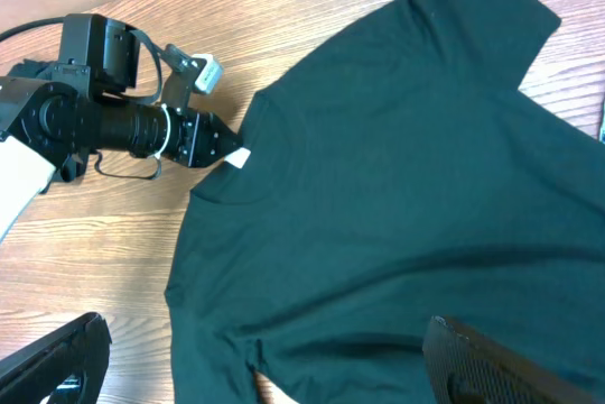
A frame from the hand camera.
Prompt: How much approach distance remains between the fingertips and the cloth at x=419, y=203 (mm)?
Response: 312

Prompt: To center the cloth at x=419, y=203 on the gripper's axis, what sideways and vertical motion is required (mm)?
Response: 177 to the right and 107 down

